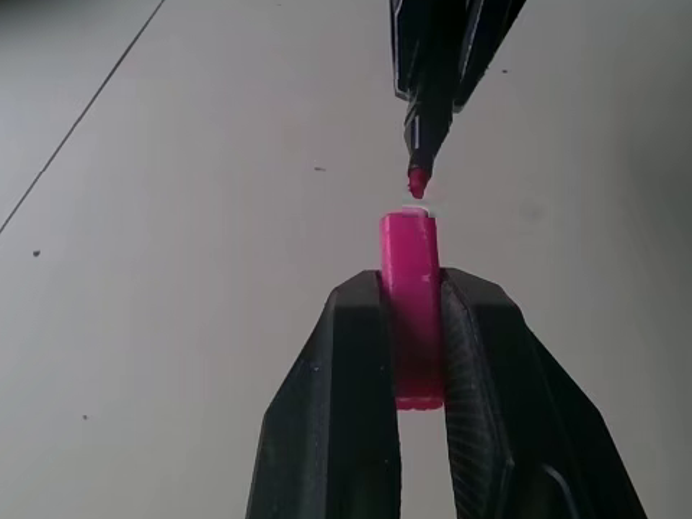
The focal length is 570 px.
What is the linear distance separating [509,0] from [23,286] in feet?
0.61

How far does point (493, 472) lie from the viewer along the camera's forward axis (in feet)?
0.20

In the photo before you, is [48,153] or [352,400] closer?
[352,400]

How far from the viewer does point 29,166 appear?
9.51 inches

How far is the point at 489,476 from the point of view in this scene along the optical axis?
6.2cm

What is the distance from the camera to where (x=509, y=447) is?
0.196 feet

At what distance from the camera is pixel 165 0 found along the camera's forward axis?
311 mm

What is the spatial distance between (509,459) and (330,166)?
6.77 inches

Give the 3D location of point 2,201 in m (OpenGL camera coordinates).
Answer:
(-0.140, 0.024, -0.231)

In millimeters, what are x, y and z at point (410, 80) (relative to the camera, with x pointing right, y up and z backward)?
(14, 39, -123)

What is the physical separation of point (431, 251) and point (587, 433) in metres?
0.04

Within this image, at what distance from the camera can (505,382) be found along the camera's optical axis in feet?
0.22

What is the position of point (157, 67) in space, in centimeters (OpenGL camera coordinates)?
(-9.2, 9.4, -27.4)

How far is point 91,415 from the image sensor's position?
0.17 metres

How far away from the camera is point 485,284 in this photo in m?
0.09

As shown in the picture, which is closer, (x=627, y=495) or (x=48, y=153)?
(x=627, y=495)

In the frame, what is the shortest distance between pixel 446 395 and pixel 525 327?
2.1cm

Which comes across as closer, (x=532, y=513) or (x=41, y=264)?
(x=532, y=513)

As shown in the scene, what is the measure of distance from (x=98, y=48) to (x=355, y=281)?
260 mm

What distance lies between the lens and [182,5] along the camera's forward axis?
1.002ft
